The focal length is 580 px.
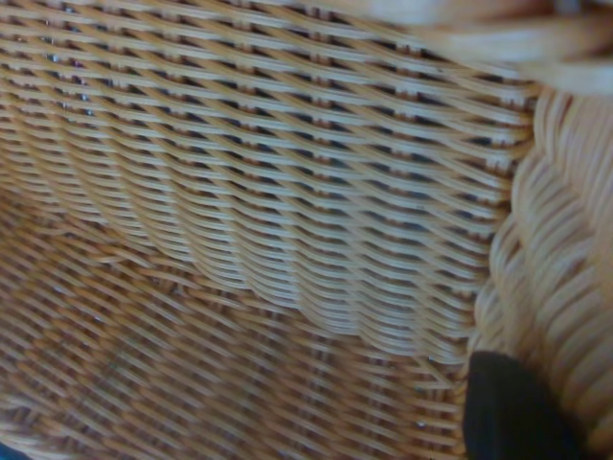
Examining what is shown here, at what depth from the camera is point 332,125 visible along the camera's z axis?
18.7 centimetres

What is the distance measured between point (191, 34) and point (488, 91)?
0.342 feet

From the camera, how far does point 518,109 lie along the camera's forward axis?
0.509ft

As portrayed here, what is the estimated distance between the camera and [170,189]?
0.782 feet

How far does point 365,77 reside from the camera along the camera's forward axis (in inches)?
6.86

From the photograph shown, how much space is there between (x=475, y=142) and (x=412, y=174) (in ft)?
0.075

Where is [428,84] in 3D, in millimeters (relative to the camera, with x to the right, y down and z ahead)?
(36, -42, 164)

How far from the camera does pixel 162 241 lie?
26.0 cm

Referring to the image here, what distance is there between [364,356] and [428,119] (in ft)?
0.343

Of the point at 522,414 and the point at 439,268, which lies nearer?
the point at 522,414

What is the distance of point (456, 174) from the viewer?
174 mm

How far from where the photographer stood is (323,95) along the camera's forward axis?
18.4 centimetres

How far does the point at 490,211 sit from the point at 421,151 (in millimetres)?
27

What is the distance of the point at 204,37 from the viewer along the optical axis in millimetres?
203

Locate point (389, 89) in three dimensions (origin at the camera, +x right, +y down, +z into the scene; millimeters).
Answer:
(26, -43, 171)
